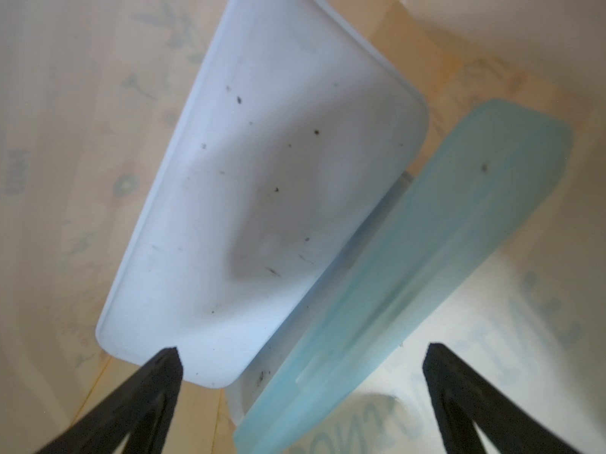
Operator: So how far is the point at column 487, row 390 from the point at column 311, row 104 in cm? No need to be exact. Number only.
Robot: 11
Operator: How far back from the lens is the point at column 122, row 264 in cm? No need to be exact. Number only.
Robot: 13
Operator: farther from camera: the point at column 238, row 110 or the point at column 487, row 390?
Robot: point at column 238, row 110
